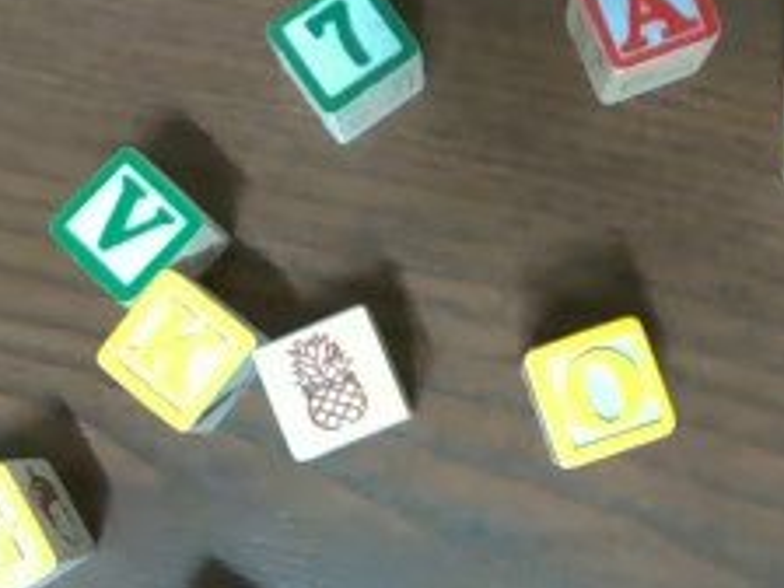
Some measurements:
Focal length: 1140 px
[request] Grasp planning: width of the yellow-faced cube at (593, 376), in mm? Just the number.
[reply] 31
